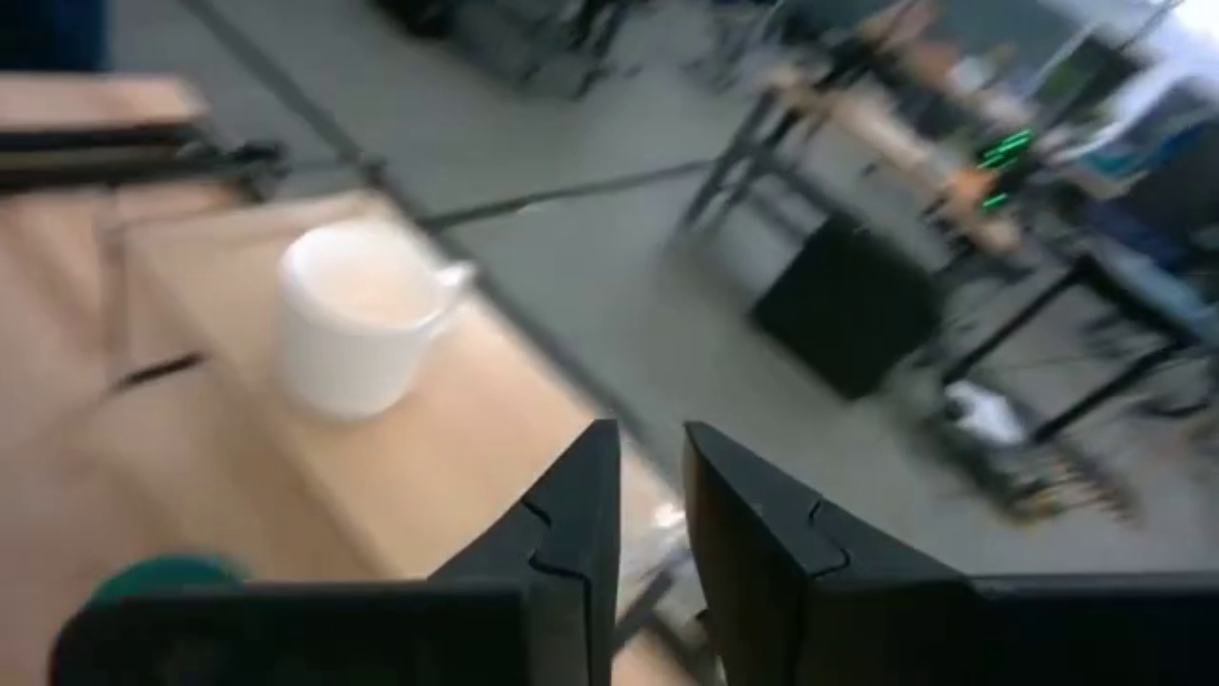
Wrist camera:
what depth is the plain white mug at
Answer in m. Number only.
0.345

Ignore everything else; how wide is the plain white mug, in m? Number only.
0.084

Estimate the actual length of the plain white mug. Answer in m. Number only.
0.119

